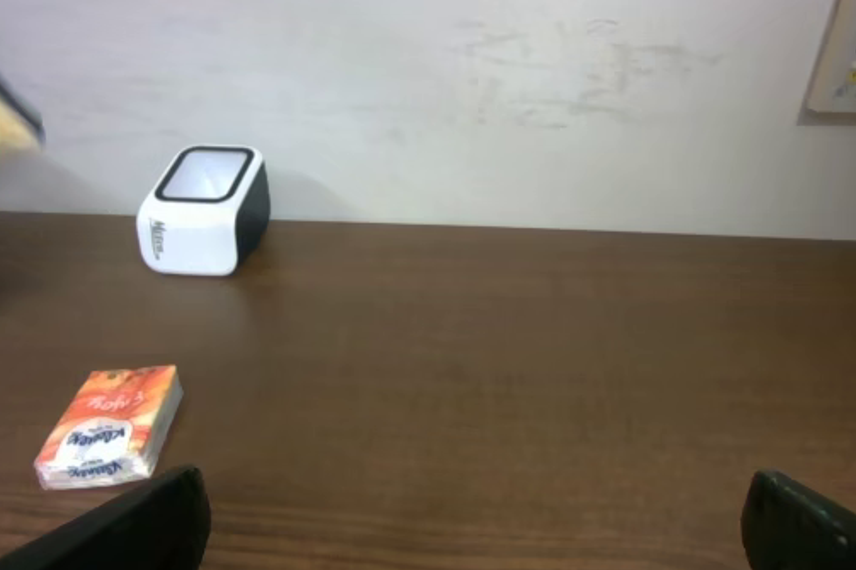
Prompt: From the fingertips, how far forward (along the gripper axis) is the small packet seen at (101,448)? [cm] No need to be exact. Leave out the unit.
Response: 15

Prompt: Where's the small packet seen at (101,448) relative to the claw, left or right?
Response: left

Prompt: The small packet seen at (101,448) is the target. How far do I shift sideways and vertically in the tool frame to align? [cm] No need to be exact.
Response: left: 19; down: 12

